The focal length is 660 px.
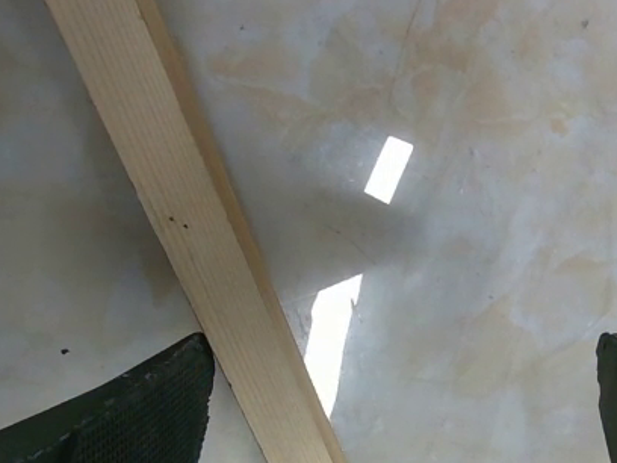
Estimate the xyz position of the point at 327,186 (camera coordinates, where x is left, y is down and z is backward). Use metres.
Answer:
(-0.005, -0.011, -0.167)

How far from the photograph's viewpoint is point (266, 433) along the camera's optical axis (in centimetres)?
16.7

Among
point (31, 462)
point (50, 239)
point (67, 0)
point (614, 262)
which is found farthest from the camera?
point (614, 262)

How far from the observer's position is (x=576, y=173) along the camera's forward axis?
19.1cm

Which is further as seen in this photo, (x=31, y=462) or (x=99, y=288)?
(x=99, y=288)

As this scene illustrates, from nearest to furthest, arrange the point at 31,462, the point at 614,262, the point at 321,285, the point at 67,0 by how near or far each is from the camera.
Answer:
1. the point at 31,462
2. the point at 67,0
3. the point at 321,285
4. the point at 614,262

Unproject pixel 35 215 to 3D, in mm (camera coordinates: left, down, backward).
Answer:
(57, -3, -149)

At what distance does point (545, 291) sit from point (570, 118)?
0.05 meters

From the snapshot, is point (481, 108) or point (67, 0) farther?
point (481, 108)

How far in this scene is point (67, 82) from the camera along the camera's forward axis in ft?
0.47

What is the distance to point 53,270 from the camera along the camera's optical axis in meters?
0.15

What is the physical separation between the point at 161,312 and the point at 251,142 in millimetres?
46

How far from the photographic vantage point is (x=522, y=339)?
7.90 inches

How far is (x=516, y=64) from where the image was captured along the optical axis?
0.575 feet

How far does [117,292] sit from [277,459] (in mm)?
59

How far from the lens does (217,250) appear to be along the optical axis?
145mm

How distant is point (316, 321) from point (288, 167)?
0.04m

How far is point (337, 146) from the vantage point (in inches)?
6.50

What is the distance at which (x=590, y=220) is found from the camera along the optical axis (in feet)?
0.65

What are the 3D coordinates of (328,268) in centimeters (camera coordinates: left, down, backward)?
(-0.6, 1.0, -17.3)

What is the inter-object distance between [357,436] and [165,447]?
0.08 metres

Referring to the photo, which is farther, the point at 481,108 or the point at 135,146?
the point at 481,108

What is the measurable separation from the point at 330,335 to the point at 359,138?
5.3 centimetres
